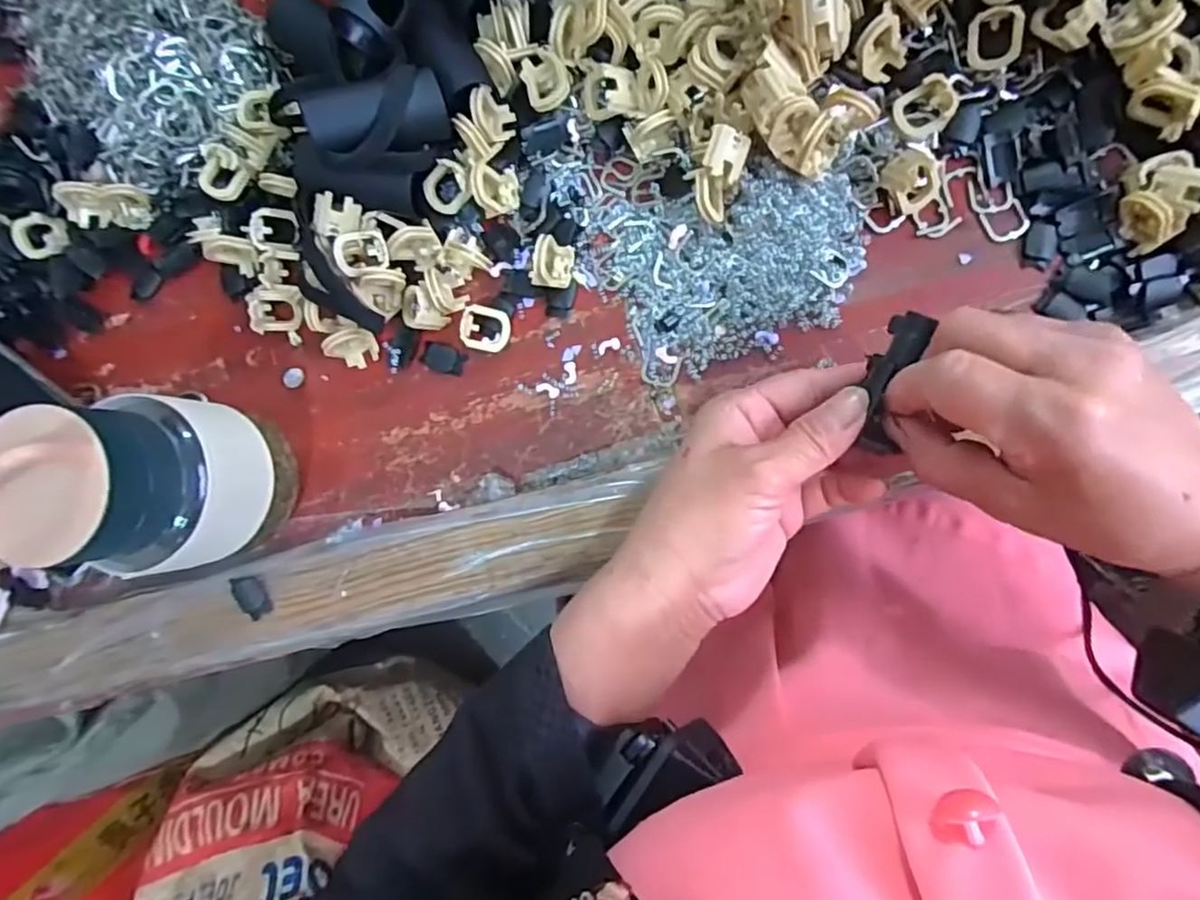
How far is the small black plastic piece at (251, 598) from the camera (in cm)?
32.2
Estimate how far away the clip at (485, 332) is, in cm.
32.7
